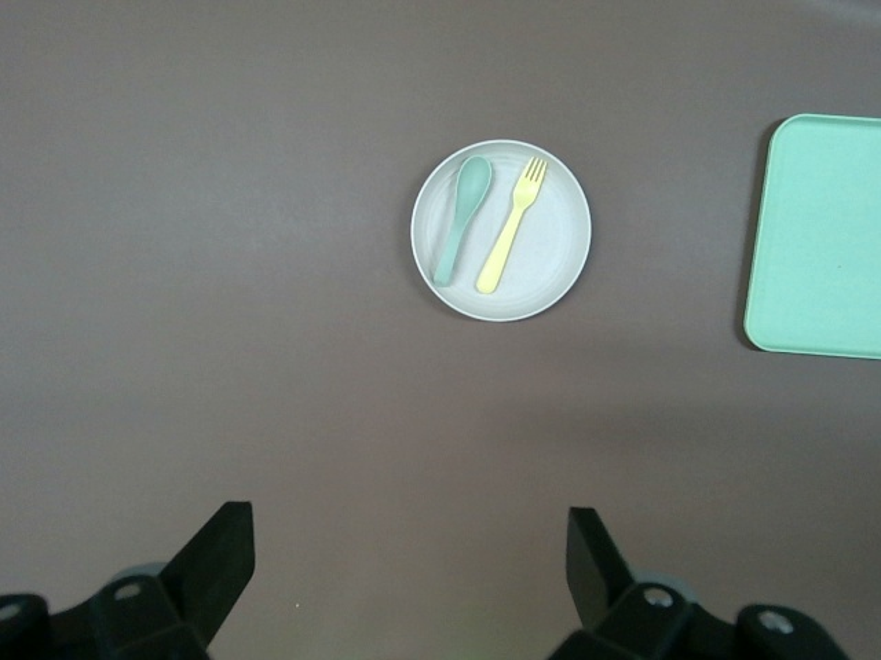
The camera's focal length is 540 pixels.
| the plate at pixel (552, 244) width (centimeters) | 20 |
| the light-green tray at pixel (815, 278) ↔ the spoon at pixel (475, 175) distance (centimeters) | 41 |
